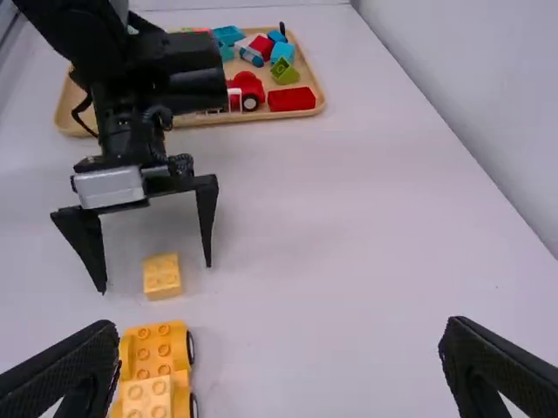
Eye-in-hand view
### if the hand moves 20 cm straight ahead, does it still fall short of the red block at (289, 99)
Yep

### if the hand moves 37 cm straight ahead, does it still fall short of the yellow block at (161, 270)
Nope

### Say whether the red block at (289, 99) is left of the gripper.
Nope

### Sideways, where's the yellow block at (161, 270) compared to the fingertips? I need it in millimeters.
111 left

